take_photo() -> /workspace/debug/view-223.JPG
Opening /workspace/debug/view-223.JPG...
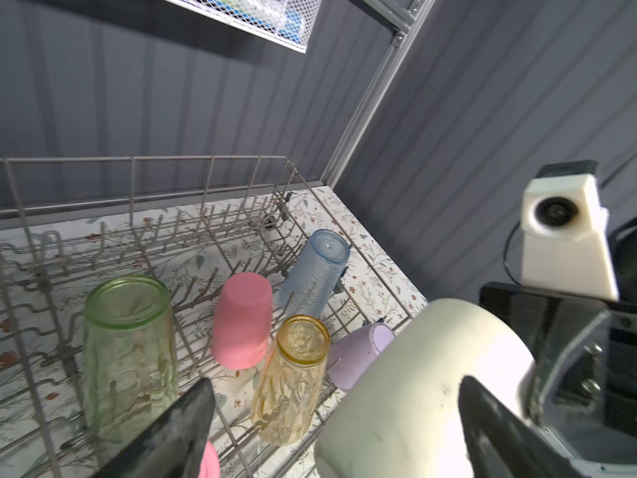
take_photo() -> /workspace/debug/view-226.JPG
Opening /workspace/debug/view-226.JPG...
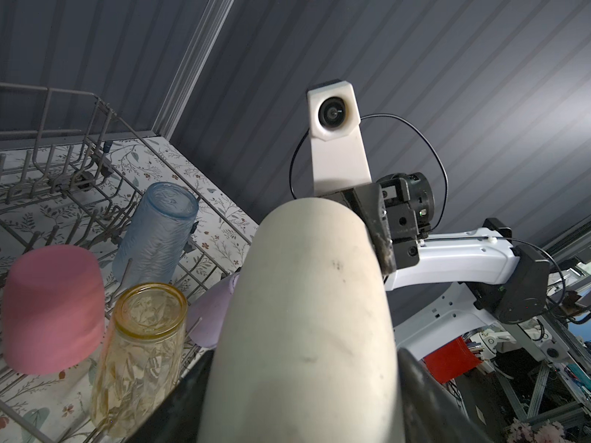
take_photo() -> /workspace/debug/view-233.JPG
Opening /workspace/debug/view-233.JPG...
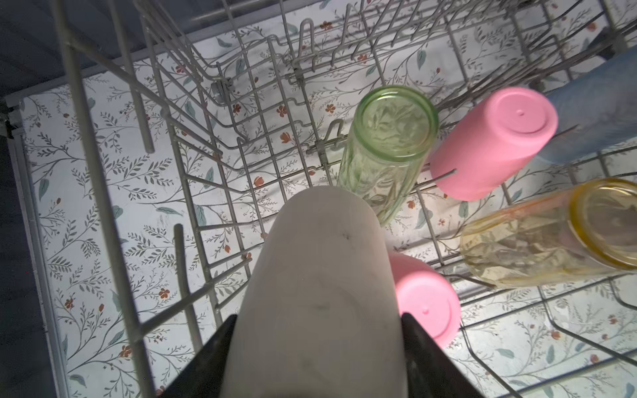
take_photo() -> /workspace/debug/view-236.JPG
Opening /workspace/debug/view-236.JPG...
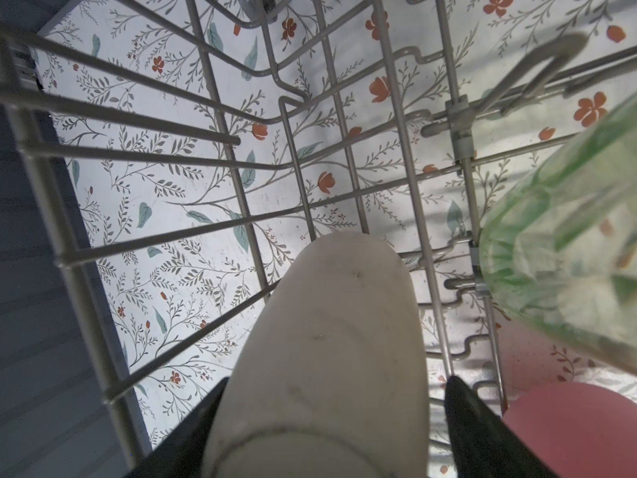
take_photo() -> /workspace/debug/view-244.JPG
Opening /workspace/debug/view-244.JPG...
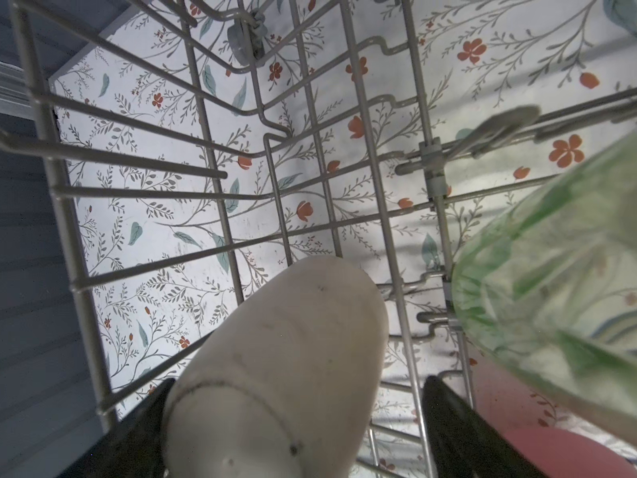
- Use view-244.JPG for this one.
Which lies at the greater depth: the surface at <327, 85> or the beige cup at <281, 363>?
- The more distant is the surface at <327, 85>.
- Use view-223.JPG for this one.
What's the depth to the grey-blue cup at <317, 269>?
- That's 39.6 centimeters.
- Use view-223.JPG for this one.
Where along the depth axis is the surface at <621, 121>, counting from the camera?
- Around 43.9 centimeters.
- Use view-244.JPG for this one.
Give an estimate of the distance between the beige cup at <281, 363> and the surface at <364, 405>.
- Best guess: 3.4 centimeters.
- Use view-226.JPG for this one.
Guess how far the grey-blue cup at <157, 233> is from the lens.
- Depth: 32.7 centimeters.
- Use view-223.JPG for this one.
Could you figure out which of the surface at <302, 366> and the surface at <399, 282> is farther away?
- the surface at <399, 282>
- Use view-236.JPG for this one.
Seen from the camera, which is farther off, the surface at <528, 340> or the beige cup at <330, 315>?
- The surface at <528, 340> is deeper.
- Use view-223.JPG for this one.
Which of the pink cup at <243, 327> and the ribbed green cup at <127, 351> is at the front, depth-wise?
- It's the ribbed green cup.
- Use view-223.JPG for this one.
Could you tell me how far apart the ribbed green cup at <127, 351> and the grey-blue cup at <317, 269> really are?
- 23.1 centimeters or so.
